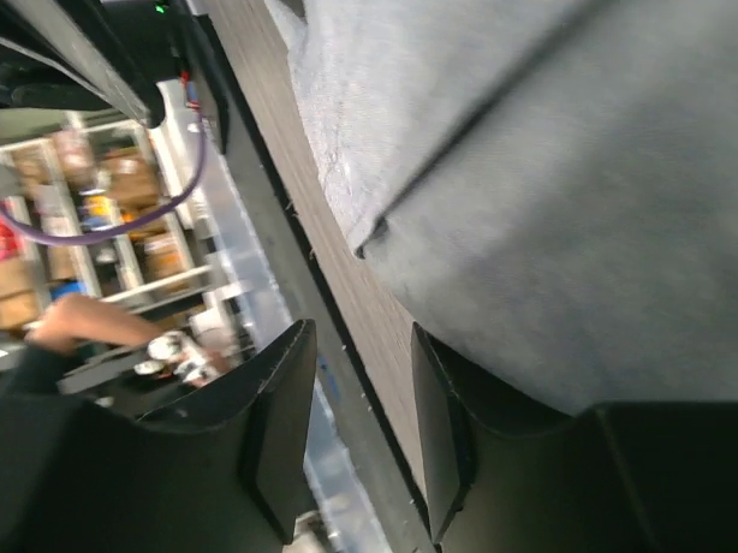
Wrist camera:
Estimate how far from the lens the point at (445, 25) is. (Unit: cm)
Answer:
About 9.1 centimeters.
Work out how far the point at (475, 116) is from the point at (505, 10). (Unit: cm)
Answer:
Close to 2.2 centimeters.
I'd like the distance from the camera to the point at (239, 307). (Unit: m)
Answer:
The depth is 0.805 meters.
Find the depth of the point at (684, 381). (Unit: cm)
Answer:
Somewhere near 7.2 centimeters.
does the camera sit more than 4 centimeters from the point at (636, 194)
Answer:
Yes.
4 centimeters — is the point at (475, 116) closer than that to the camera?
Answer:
No.
